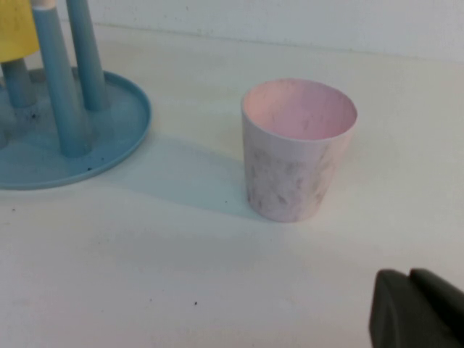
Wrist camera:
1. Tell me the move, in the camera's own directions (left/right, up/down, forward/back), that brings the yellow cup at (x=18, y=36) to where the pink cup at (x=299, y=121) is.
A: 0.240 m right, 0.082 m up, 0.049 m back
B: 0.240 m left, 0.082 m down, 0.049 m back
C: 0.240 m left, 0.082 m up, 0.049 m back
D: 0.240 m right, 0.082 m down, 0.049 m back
D: 0.240 m right, 0.082 m down, 0.049 m back
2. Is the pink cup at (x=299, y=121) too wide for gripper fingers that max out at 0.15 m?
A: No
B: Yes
A: No
